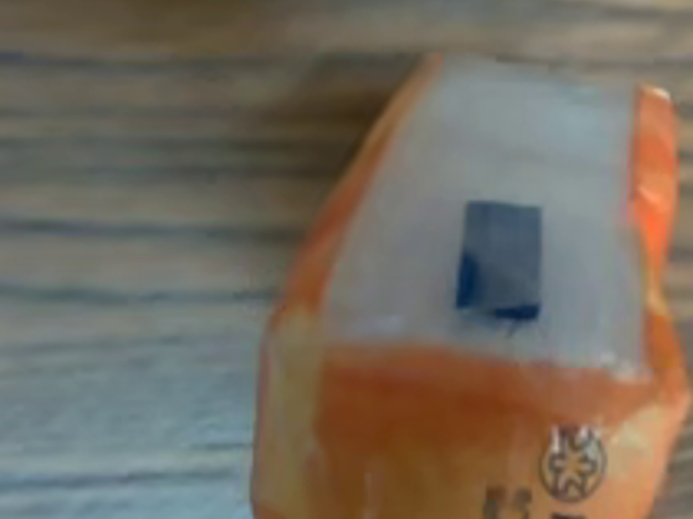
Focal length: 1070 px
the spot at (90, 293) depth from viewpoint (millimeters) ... 150
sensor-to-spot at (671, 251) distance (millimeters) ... 161
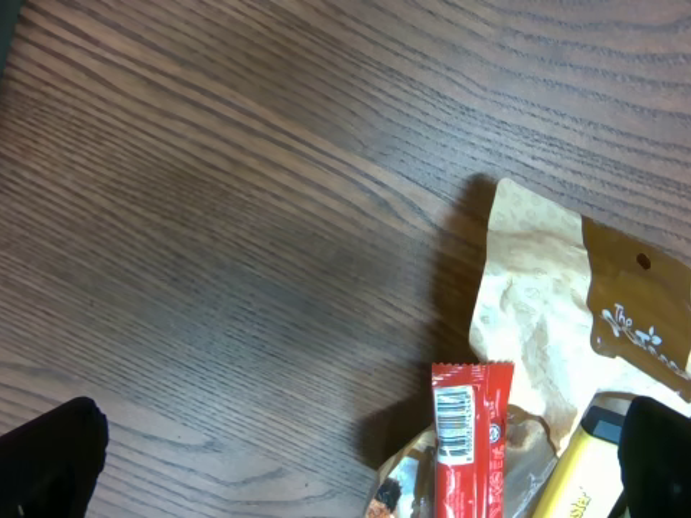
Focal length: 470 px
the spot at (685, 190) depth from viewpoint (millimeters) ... 216
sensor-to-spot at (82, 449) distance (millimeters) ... 84
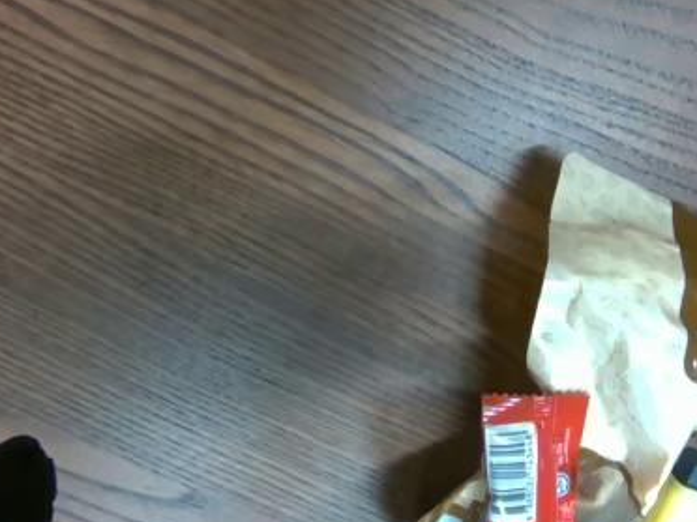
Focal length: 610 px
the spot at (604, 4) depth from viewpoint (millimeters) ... 200
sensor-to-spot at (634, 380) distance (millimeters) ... 181
